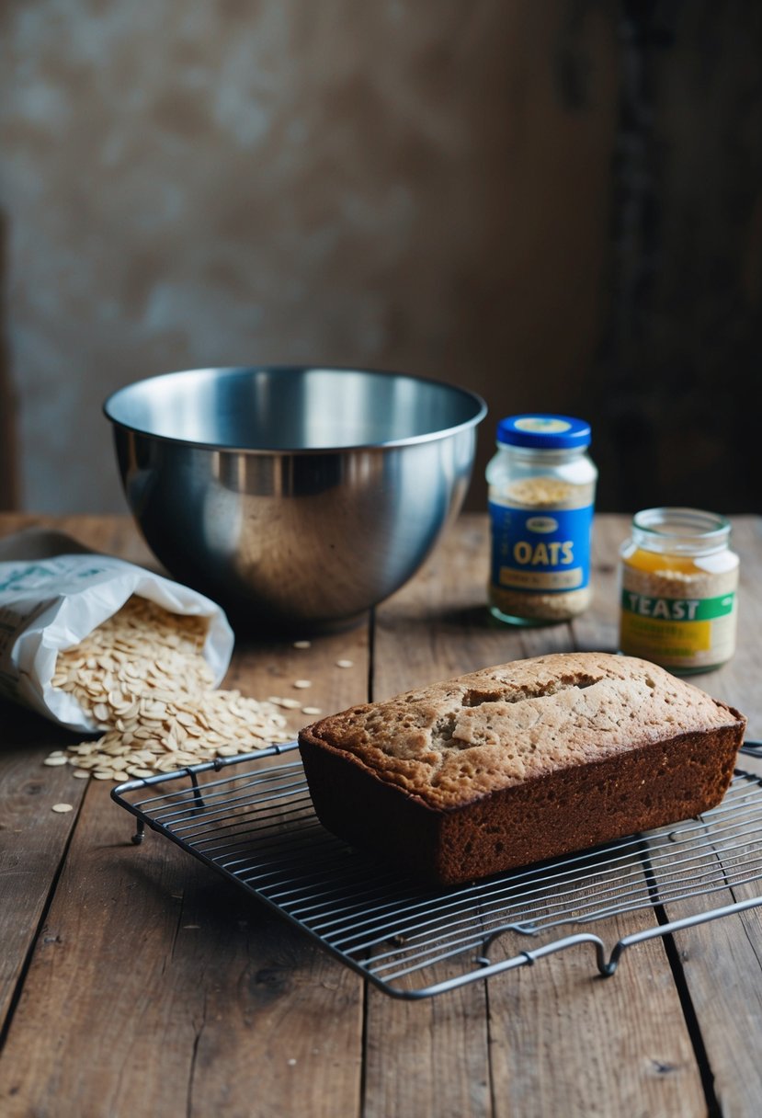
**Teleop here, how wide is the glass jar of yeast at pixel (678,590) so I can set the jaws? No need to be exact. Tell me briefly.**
The glass jar of yeast at pixel (678,590): about 7 cm.

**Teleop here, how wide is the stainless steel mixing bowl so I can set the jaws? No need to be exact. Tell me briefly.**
The stainless steel mixing bowl: about 22 cm.

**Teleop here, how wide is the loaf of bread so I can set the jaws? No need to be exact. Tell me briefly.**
The loaf of bread: about 10 cm.

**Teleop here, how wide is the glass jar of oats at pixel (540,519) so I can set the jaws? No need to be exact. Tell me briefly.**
The glass jar of oats at pixel (540,519): about 7 cm.

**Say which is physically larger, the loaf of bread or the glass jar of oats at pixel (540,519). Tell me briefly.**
The loaf of bread, in real size.

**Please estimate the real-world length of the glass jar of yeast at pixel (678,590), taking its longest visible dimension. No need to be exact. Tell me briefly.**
About 10 cm, I think.

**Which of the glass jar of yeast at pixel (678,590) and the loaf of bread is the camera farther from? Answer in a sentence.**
The glass jar of yeast is more distant.

